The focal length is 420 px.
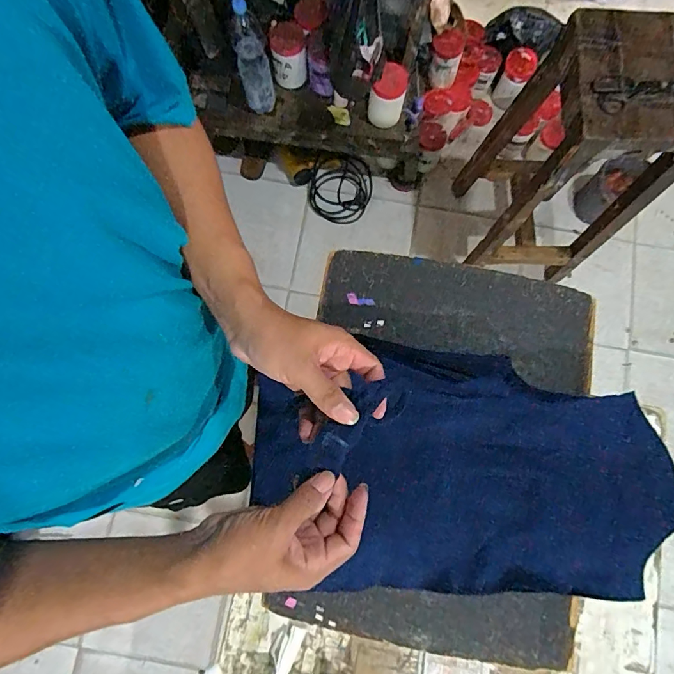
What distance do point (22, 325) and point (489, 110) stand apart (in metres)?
1.82

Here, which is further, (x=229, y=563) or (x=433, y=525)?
(x=433, y=525)

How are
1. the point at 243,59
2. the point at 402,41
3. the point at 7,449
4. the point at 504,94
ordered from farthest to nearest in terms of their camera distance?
the point at 504,94 → the point at 402,41 → the point at 243,59 → the point at 7,449

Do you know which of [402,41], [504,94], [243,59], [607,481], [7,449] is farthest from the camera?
[504,94]

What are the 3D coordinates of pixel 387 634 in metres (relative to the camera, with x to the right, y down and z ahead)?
(0.071, 0.423, 0.599)

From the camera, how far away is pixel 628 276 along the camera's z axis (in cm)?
155.2

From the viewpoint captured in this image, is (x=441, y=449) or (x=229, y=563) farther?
(x=441, y=449)

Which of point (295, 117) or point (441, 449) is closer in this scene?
point (441, 449)

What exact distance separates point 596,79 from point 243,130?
1004 millimetres

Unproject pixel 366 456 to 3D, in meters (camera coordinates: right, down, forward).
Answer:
(0.043, 0.178, 0.629)

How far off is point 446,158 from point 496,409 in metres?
1.32

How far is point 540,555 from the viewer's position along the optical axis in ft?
1.89

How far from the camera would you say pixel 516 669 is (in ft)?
1.95

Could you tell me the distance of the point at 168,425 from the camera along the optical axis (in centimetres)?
36.3

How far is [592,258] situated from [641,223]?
24.0 centimetres

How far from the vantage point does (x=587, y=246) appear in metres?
1.23

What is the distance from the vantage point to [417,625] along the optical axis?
59.8 cm

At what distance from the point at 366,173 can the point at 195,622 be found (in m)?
1.58

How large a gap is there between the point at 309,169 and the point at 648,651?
1.50 meters

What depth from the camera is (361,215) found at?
157.5cm

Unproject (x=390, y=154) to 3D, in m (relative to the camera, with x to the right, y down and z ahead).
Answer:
(0.175, -0.599, 1.382)

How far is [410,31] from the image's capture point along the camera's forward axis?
1171 mm

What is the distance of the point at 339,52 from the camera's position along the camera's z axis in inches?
46.30
